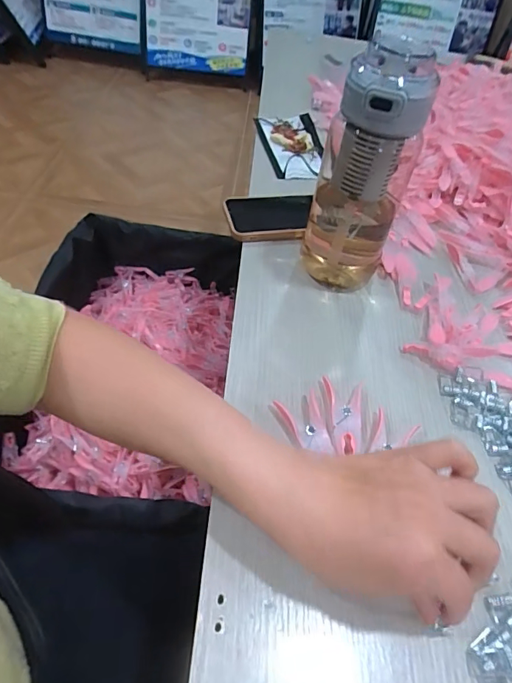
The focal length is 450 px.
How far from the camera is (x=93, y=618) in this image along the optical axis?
43.4cm

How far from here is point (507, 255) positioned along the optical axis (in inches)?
20.47

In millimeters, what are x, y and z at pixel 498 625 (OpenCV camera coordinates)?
(146, 171, 272)

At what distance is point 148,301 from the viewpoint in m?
1.010

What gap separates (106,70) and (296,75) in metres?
1.842

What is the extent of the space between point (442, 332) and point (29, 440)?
698 mm

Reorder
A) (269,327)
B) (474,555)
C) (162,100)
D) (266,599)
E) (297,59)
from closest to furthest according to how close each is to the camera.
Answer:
(474,555), (266,599), (269,327), (297,59), (162,100)

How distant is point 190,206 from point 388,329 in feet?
4.779

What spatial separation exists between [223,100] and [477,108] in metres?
1.876

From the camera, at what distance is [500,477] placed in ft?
1.126

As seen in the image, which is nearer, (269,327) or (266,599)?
(266,599)

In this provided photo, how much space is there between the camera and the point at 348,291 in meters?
0.468

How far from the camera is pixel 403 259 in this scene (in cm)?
50.1

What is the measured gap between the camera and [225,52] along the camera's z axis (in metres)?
2.285

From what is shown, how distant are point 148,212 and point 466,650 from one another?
1.701 metres

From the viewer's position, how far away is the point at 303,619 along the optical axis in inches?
10.62

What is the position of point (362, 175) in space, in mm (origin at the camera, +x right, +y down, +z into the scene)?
(92, -143, 389)

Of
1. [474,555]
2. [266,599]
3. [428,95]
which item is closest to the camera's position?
[474,555]

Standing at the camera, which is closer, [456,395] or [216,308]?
[456,395]

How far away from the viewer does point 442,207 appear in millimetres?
553

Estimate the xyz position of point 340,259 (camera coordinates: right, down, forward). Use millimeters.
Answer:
(91, -88, 483)

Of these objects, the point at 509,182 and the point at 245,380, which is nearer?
the point at 245,380

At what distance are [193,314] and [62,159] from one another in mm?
1238
